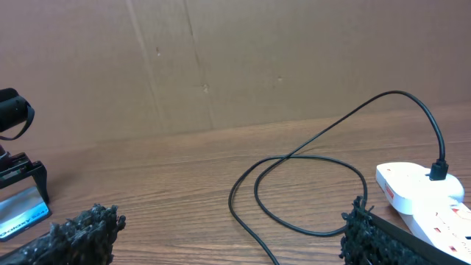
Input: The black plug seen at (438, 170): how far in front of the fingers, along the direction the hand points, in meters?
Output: 0.151 m
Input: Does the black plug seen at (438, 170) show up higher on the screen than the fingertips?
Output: yes
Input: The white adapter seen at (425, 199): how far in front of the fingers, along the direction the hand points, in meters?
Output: 0.135 m
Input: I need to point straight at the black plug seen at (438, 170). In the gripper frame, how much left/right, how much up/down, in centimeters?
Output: 22.7 cm to the right and 7.7 cm down
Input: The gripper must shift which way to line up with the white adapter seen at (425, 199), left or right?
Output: right
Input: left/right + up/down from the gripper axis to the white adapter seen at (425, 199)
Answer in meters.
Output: 0.211 m to the right and 0.105 m down
